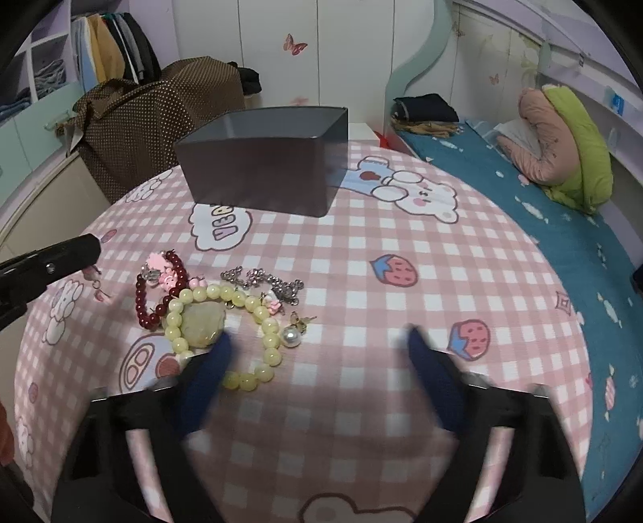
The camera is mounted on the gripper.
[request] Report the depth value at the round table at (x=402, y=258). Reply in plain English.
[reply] 16.8cm, roughly.
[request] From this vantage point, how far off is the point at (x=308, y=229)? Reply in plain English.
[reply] About 19.2cm.
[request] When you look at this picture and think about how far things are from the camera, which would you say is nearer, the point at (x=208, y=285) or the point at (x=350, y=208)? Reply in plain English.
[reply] The point at (x=208, y=285) is closest.
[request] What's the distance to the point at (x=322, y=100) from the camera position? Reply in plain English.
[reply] The point at (x=322, y=100) sits about 117.1cm away.
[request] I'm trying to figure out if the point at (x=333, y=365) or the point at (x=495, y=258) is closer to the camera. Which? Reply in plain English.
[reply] It looks like the point at (x=333, y=365) is nearer.
